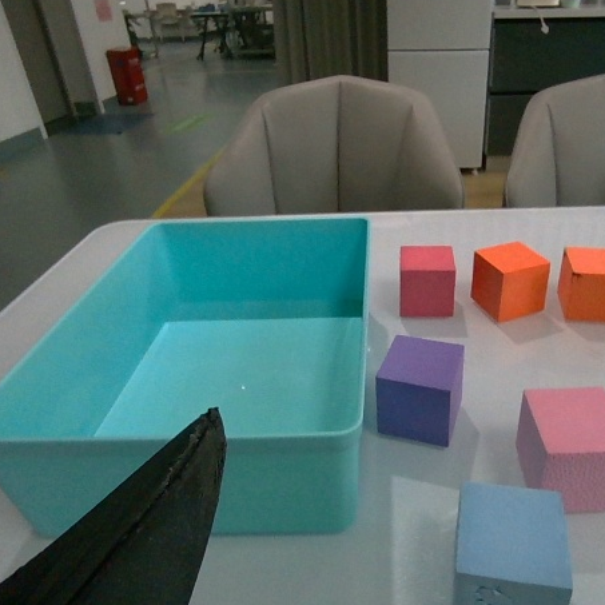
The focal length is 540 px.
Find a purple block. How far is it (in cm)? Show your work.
Position in the image: (420, 377)
Edges: (410, 439), (427, 340)
Span in pixels = sqrt((427 - 410)^2 + (439 - 340)^2) = 100 px
Physical span ≈ 8.0 cm
Distance from the camera = focal length * physical span / span in pixels = 540 * 8.0 / 100 = 43.2 cm
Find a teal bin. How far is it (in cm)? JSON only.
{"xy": [238, 317], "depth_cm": 59.6}
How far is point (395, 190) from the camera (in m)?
1.029
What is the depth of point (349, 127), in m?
1.042
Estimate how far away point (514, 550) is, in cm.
28.1
